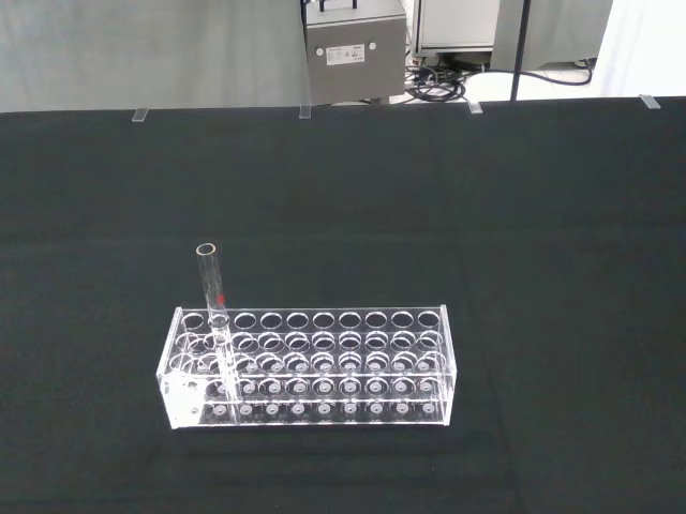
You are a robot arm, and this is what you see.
> what depth is the tube near (214, 306) at
A rough figure will do. Tell me briefly.
I'd estimate 57 centimetres.
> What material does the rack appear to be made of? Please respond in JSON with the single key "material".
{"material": "clear plastic"}
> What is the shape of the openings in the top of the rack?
Round
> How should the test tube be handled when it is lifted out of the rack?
Grip gently and lift straight out
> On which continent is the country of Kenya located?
Kenya is located in Africa.
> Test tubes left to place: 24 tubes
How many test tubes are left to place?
24 tubes
